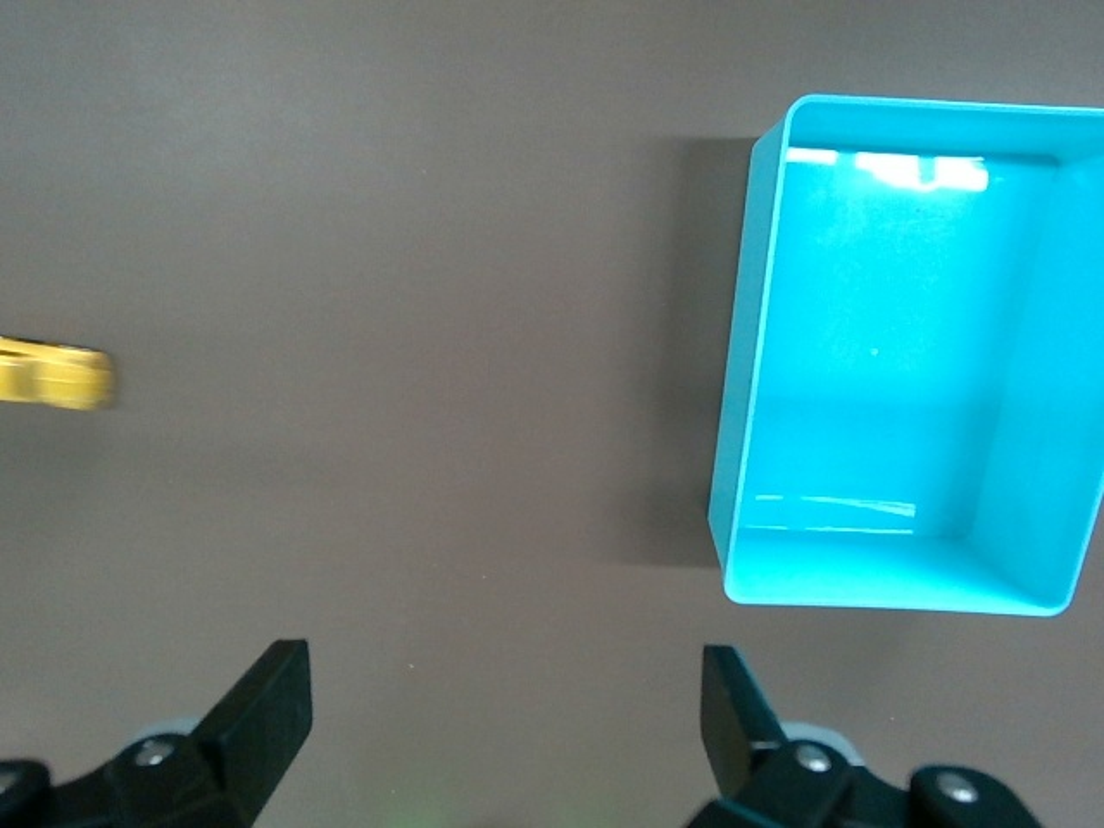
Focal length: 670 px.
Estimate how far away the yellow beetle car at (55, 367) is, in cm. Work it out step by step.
Real size: about 4.4 cm
Edge pixels: (51, 404), (58, 346)
Size in the image = sqrt((58 - 51)^2 + (404 - 346)^2) = 58 px
Distance = focal length * real size / size in the image = 670 * 4.4 / 58 = 50.8 cm
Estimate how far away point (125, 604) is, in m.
0.57
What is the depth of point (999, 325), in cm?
49.3
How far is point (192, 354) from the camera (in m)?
0.51
